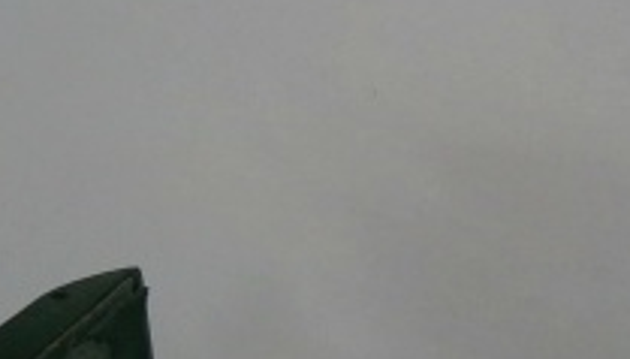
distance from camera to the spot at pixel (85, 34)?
9.1 in
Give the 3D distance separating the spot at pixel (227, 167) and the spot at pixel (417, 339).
2.9 in
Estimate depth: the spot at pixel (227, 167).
7.2 in
